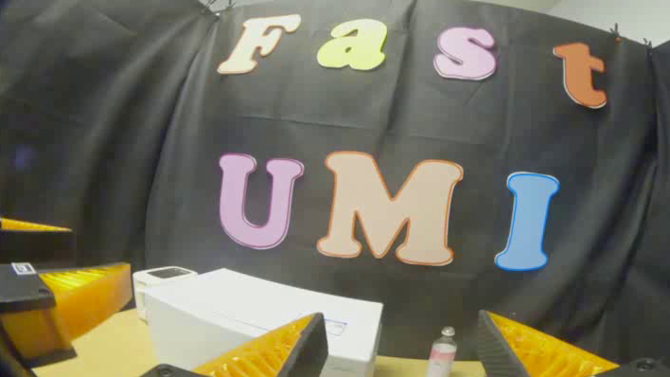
### From the camera, how far is the small bottle at pixel (441, 357)? Answer in cm.
Looks like 58.7 centimetres.

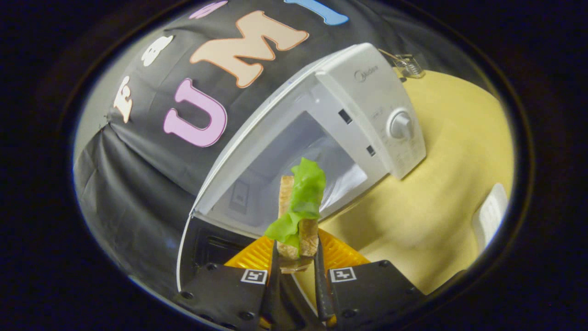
### From the camera, how far is the microwave at pixel (367, 105)? Answer in cm.
Looks like 13.5 centimetres.

